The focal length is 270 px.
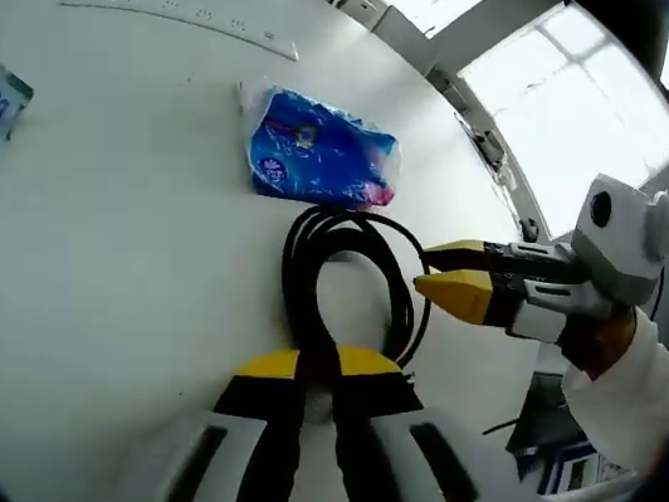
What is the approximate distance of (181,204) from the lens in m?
0.11

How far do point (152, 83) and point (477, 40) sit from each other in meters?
2.95

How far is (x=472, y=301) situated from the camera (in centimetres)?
13.3

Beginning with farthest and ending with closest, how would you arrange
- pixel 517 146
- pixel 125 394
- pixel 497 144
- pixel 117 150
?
pixel 517 146 > pixel 497 144 > pixel 117 150 > pixel 125 394

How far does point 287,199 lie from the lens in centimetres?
16.1

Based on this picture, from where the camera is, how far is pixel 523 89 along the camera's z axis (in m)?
1.55

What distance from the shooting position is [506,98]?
1698 millimetres

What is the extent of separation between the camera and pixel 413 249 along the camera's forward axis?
24.1cm

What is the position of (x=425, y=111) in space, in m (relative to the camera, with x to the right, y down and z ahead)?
(0.230, -0.336, 0.560)

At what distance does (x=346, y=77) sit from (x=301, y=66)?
0.09 metres

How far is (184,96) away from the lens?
0.13m

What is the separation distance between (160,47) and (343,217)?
0.651 feet

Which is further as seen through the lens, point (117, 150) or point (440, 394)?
point (440, 394)

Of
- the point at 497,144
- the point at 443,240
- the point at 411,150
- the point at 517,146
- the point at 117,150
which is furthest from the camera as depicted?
the point at 517,146

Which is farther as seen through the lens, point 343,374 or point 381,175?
point 381,175

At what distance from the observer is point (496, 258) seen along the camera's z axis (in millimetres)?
165

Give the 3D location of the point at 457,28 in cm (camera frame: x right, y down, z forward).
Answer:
(135.7, -228.4, 182.4)

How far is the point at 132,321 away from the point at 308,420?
9.5cm

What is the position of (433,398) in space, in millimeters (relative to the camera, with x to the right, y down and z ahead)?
(83, 124, 187)

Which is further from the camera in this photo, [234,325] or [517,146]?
[517,146]

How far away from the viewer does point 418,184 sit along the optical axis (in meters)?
0.31

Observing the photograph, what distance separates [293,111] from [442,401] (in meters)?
0.26

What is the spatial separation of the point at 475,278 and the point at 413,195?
0.17 meters
